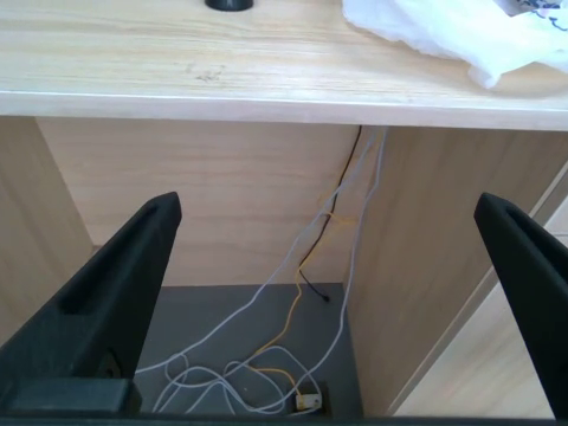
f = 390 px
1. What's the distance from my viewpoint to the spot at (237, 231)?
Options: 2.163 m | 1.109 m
1.109 m
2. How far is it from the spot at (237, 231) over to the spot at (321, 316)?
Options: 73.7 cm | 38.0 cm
38.0 cm
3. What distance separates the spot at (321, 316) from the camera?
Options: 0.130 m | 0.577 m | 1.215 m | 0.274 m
1.215 m
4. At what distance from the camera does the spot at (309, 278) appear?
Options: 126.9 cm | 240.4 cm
126.9 cm
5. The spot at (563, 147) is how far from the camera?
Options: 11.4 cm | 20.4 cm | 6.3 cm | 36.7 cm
36.7 cm
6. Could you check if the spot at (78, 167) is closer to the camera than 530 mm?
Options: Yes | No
No
